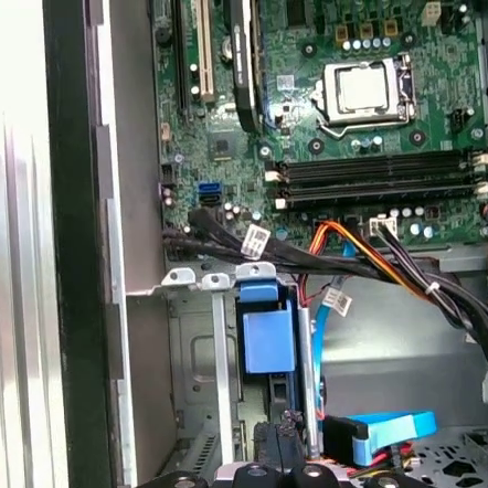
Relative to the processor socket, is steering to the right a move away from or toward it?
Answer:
toward
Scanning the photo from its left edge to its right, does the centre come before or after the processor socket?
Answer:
before
